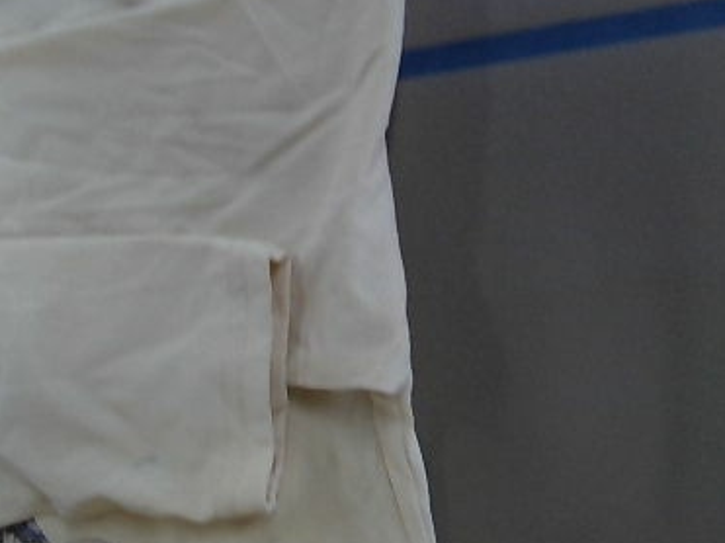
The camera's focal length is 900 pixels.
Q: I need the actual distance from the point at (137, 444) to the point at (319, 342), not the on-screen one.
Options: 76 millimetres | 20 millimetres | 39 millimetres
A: 76 millimetres
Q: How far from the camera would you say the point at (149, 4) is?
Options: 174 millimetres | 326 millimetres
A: 326 millimetres
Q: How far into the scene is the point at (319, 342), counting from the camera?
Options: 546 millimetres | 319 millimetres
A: 319 millimetres
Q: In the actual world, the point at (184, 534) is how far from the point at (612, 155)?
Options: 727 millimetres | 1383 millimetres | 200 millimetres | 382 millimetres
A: 200 millimetres
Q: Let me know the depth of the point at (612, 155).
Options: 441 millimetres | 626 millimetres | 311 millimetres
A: 311 millimetres
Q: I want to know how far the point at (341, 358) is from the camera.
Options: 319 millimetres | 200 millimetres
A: 319 millimetres
